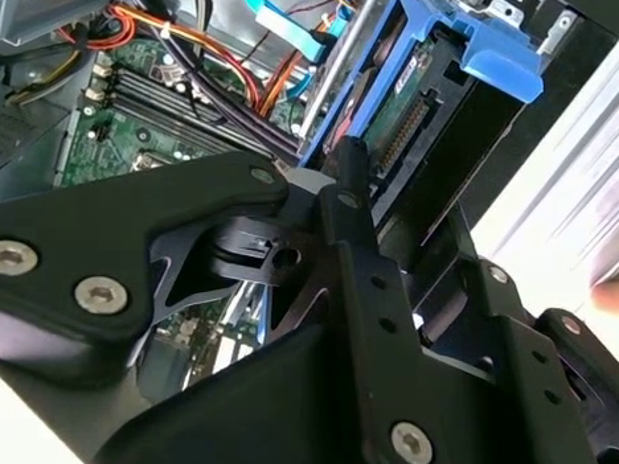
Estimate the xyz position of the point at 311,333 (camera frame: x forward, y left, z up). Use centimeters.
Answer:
(8.4, 0.0, -1.6)

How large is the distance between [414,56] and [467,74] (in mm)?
20

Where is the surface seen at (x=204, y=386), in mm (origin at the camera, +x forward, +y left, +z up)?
(70, 14, -20)

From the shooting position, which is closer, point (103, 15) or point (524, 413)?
point (524, 413)

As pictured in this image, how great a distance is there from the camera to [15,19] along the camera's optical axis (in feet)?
0.858

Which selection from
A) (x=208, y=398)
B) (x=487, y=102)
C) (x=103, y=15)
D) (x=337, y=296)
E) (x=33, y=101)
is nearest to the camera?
(x=208, y=398)

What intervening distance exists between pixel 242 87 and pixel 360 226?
294 mm

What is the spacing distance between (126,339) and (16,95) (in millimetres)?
402

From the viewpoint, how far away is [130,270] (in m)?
0.076

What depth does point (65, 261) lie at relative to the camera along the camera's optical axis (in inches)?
2.89

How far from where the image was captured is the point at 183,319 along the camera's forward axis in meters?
0.513

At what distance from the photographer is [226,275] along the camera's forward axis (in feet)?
0.361

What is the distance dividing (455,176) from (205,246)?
2.56 inches

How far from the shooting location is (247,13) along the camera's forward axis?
1.272ft

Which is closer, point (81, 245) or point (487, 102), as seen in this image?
point (81, 245)

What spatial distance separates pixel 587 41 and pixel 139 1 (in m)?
0.232

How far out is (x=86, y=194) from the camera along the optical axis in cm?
8.6

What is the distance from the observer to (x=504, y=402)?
0.084m

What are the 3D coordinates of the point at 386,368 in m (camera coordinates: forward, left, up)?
(0.074, -0.011, -0.019)

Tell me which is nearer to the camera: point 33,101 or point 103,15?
point 103,15

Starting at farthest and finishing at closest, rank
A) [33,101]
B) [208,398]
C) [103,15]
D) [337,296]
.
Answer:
[33,101], [103,15], [337,296], [208,398]

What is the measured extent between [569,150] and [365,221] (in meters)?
0.388

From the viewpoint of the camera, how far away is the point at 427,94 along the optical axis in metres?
0.129
